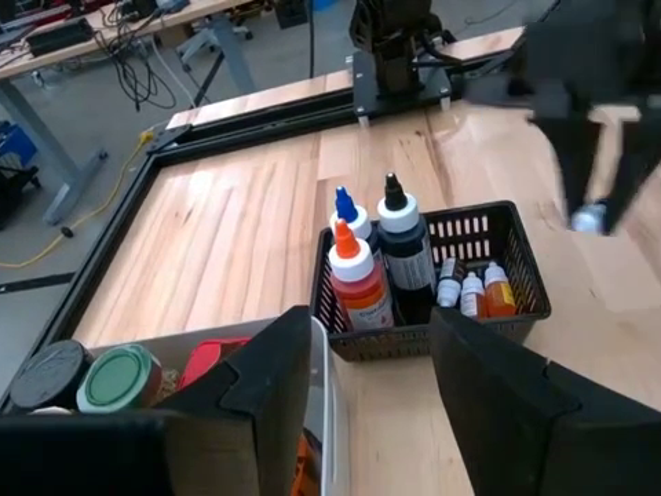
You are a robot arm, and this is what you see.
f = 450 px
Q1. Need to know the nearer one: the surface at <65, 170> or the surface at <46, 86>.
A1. the surface at <65, 170>

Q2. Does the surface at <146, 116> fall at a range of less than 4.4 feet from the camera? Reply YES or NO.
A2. NO

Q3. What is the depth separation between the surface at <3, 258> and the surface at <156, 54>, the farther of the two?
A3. 4.1 feet

